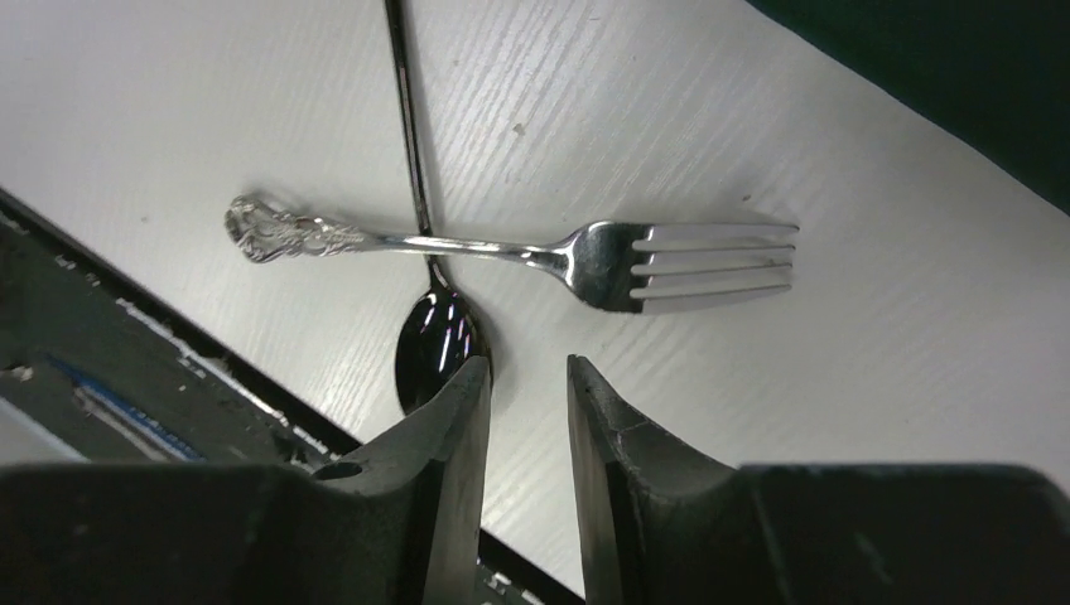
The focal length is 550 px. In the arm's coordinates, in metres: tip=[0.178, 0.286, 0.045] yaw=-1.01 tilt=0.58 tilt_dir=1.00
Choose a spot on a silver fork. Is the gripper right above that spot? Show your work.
Silver fork: at (618, 261)
Spot straight below the gripper: (560, 311)
Error right in the image ≈ 0.022 m
Error up in the image ≈ 0.026 m
Image right, in the arm's axes = (cos(yaw), sin(yaw)) = (cos(-1.01), sin(-1.01)) = (0.532, -0.847)
Image up, in the arm's axes = (-sin(yaw), cos(yaw)) = (0.847, 0.532)
Move = error right × image right + error up × image up = 0.022 × (0.532, -0.847) + 0.026 × (0.847, 0.532) = (0.034, -0.005) m
Goal = tip + move = (0.178, 0.286) + (0.034, -0.005) = (0.212, 0.281) m
Distance to move = √(0.034² + (-0.005)²) = 0.034 m
Lined up (within 0.02 m)? 0.034 ≥ 0.02, so no
